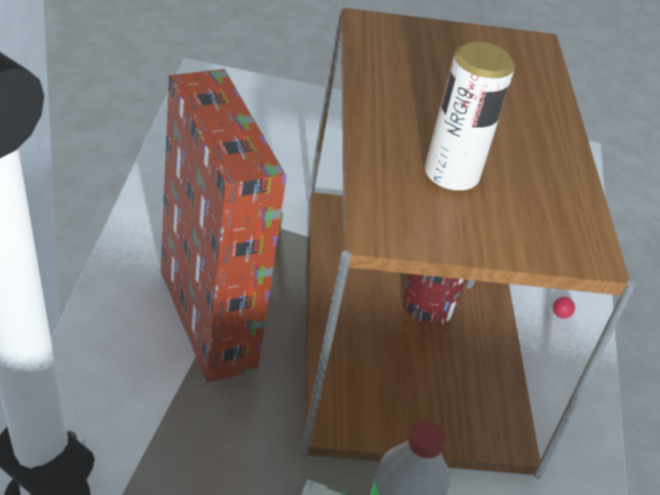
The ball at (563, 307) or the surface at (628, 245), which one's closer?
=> The ball at (563, 307)
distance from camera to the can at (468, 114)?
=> ~35.5 inches
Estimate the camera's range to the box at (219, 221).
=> ~38.4 inches
